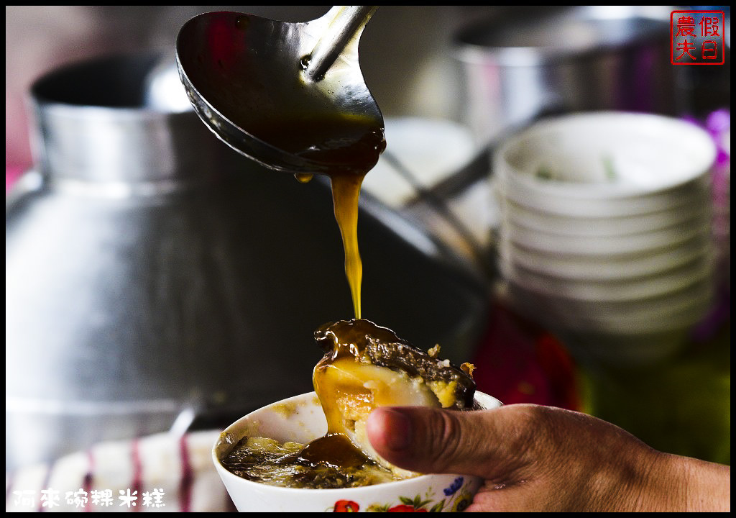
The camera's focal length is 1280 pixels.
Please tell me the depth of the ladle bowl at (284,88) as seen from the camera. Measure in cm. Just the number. 58.0
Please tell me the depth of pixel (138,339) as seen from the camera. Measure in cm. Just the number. 70.5
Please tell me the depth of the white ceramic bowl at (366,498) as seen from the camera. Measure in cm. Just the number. 50.1
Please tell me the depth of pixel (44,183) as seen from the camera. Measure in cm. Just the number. 77.9
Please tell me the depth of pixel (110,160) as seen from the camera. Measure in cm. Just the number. 74.0
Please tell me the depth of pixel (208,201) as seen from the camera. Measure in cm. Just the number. 74.7
